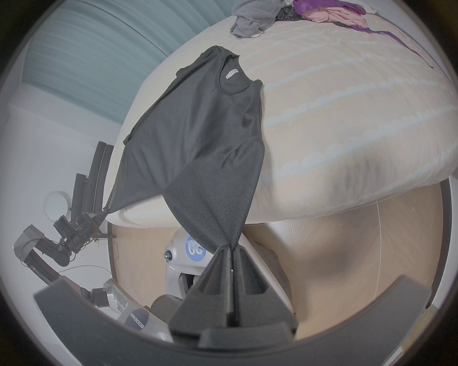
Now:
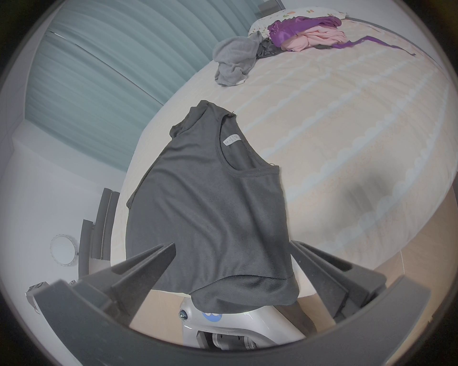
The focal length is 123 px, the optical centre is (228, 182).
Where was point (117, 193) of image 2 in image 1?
[111, 146]
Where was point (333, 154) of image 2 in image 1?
[328, 92]
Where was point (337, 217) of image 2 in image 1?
[326, 135]
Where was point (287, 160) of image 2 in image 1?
[286, 91]
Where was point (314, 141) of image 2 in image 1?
[313, 82]
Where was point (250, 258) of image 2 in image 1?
[241, 162]
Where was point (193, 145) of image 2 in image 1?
[199, 81]
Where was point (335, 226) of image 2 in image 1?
[324, 142]
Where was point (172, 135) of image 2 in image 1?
[179, 75]
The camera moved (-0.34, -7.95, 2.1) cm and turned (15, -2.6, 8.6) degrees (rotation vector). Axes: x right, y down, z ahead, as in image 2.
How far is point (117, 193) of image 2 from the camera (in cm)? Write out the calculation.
In image 1: (111, 146)
Lens distortion: too large to triangulate
Depth ≈ 178.8 cm
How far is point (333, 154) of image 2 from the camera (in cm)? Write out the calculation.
In image 1: (328, 92)
Lens distortion: too large to triangulate
Depth ≈ 12.8 cm
